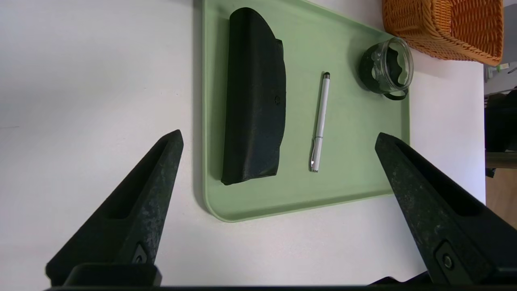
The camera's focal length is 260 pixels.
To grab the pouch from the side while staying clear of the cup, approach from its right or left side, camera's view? left
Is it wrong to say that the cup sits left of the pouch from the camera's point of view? yes
